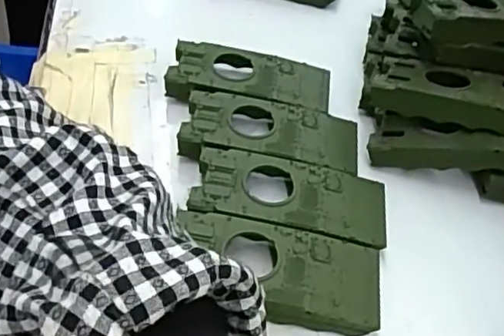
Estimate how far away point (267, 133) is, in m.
0.348
